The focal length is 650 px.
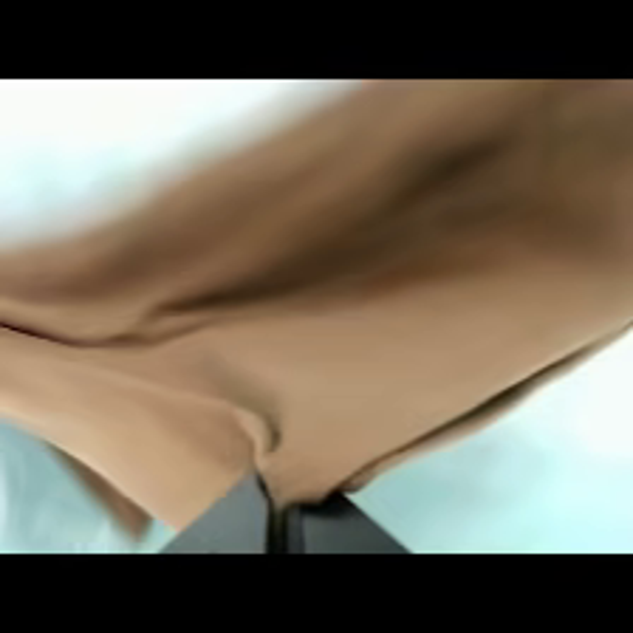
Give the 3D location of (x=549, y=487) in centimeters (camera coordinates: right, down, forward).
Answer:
(15.6, 7.7, 36.8)

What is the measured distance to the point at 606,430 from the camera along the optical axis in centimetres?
35.4

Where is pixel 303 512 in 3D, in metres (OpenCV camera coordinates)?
(0.007, 0.040, 0.159)

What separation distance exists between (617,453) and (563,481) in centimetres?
3.2

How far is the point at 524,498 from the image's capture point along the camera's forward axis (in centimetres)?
37.5

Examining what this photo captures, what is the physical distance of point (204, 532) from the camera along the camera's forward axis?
0.456 ft

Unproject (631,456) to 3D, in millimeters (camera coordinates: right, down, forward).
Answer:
(191, 56, 348)

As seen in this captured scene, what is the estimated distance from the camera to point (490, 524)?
1.264ft

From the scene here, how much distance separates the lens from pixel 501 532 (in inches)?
15.05

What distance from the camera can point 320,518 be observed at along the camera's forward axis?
149 mm

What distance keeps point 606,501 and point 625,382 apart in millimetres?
66

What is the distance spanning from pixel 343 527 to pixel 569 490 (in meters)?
0.269

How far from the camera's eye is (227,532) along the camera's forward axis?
13.9cm

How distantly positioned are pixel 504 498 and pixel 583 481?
0.145 feet

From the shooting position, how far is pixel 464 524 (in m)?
0.393

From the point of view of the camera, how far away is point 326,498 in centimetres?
16.2

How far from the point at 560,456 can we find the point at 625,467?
0.104 feet
